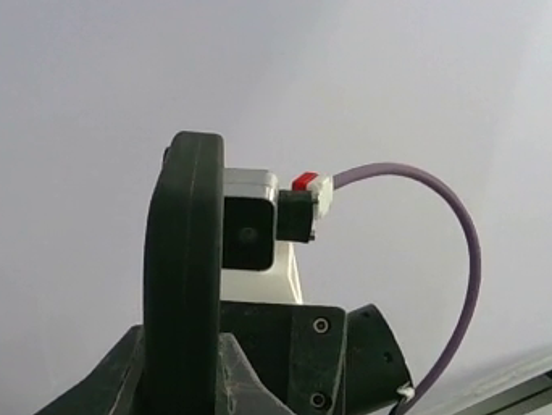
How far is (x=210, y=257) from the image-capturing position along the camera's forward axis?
10.0 centimetres

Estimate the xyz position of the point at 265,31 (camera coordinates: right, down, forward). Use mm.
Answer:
(-14, -206, 777)

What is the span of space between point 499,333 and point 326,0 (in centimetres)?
52.8

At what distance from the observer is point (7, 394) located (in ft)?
2.51

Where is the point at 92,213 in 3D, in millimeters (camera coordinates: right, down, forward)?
(-223, 7, 756)

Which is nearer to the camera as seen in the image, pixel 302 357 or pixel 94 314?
pixel 302 357

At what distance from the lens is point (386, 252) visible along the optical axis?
0.88 m

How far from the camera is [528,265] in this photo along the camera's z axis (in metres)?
0.94

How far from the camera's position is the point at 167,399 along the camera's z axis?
9.9cm

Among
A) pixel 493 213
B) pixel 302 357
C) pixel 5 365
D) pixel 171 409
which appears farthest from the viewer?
pixel 493 213

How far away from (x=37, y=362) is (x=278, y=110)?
1.438 ft

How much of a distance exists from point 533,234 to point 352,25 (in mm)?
392

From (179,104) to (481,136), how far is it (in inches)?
15.78

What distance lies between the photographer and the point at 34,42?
0.71 meters

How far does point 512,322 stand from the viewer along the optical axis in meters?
0.95

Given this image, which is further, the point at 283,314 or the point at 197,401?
the point at 283,314

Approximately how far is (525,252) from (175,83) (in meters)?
0.54

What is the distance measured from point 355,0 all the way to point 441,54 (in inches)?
5.17

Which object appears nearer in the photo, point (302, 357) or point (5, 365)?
point (302, 357)

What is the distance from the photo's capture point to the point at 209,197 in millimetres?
102

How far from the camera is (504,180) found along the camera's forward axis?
90.0 cm

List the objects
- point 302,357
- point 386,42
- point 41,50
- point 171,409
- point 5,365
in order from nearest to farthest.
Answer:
point 171,409 → point 302,357 → point 41,50 → point 5,365 → point 386,42

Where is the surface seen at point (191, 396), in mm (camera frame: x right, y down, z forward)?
(-14, 30, 99)
